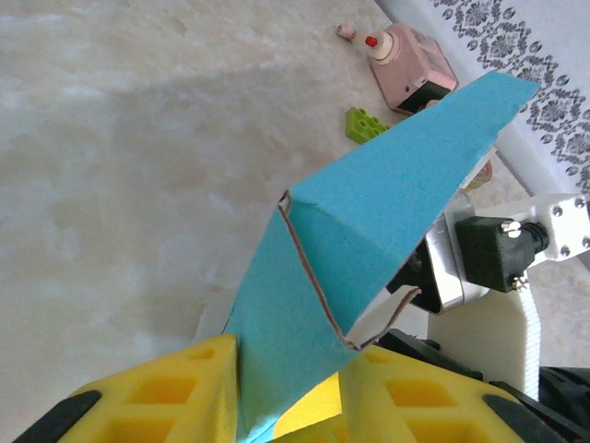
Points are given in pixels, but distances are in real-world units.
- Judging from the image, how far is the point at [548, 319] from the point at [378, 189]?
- 422 mm
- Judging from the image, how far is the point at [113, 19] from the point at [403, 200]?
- 251 mm
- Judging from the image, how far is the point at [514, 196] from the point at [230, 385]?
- 516 mm
